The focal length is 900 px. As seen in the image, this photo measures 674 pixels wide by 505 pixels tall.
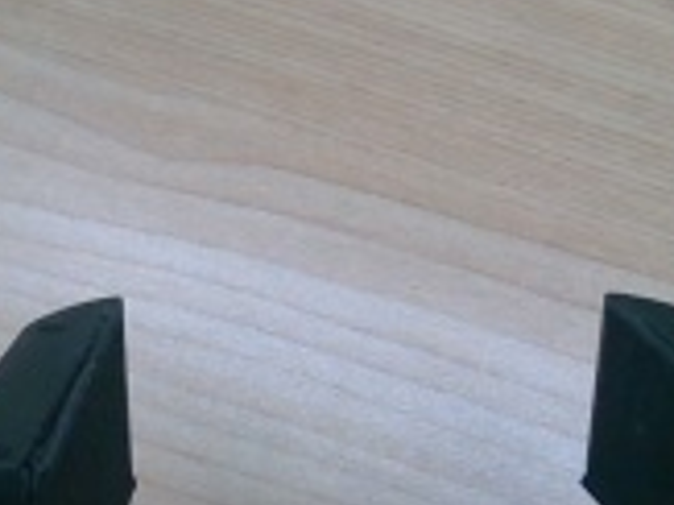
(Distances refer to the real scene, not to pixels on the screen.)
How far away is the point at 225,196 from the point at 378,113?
3.8 cm

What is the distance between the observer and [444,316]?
16.5 cm

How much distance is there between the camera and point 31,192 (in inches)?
7.15

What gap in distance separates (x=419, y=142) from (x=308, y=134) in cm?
2.3

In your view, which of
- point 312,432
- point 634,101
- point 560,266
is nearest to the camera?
point 312,432

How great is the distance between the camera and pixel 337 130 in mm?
192

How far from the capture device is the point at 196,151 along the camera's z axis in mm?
188

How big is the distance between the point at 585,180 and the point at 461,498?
7.3cm

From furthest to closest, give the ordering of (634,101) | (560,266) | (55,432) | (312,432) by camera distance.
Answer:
(634,101) → (560,266) → (312,432) → (55,432)

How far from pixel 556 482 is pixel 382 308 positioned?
43mm

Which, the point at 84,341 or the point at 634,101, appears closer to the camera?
the point at 84,341

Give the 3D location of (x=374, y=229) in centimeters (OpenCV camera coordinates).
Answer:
(0.7, -0.4, 17.6)

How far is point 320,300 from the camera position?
0.167 meters

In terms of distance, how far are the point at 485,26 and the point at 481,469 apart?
0.354ft

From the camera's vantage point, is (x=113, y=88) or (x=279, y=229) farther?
(x=113, y=88)

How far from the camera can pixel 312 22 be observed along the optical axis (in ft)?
0.693

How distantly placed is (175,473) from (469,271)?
0.066 metres

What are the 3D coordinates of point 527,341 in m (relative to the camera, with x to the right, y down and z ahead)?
(0.034, 0.016, 0.162)

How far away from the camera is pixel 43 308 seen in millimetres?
165

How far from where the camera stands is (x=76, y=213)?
0.178 metres

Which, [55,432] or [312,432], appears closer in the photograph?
[55,432]

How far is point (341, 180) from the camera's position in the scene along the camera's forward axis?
18.3cm

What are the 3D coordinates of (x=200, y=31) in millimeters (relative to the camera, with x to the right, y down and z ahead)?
(-32, -51, 210)
